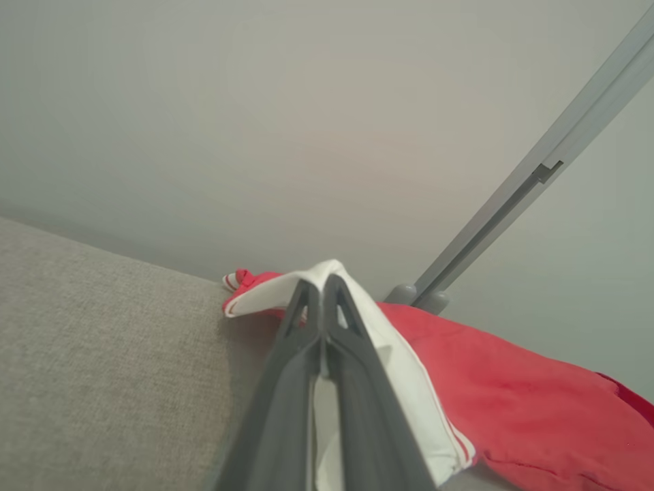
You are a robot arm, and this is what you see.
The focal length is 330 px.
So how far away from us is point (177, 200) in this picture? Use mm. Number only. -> 447
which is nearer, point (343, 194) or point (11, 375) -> point (11, 375)
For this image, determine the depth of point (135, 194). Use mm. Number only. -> 434
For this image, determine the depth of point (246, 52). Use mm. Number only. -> 353
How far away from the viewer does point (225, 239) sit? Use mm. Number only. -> 490
